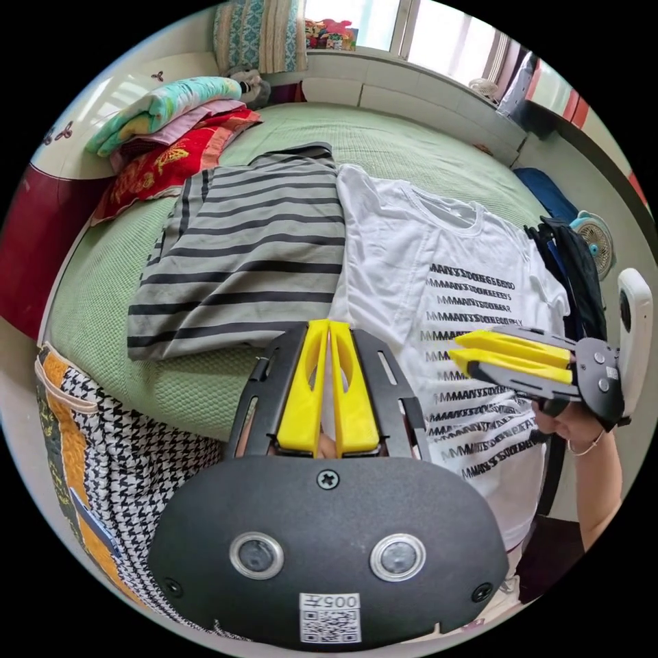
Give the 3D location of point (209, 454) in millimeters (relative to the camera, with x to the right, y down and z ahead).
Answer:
(-347, 341, 416)

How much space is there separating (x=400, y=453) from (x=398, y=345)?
17.1 cm

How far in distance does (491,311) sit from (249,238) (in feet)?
1.196

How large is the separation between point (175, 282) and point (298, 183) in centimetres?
21.7

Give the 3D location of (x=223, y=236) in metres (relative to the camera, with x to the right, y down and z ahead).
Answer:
(-0.138, -0.125, 0.206)

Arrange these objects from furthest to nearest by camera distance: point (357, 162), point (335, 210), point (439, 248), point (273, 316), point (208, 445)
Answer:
1. point (208, 445)
2. point (357, 162)
3. point (439, 248)
4. point (335, 210)
5. point (273, 316)

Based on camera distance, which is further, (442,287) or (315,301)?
(442,287)

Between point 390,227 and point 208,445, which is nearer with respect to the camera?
point 390,227

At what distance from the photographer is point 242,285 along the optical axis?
0.631 ft

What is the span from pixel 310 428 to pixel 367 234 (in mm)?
255

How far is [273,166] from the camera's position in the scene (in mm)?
252

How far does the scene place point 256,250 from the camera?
0.652 feet

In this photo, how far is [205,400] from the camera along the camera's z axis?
19.1 centimetres

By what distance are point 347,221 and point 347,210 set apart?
0.018 metres

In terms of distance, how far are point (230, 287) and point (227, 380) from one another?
0.337 feet

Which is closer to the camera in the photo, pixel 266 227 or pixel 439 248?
pixel 266 227

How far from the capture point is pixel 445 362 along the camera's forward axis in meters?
0.219

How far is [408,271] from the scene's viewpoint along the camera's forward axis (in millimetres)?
245

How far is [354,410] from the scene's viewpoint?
7.3 centimetres

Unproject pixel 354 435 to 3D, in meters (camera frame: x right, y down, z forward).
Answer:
(0.008, 0.037, 0.065)

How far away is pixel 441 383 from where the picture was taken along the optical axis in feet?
0.695

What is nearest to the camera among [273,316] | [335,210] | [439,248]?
[273,316]

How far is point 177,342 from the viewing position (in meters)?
0.176
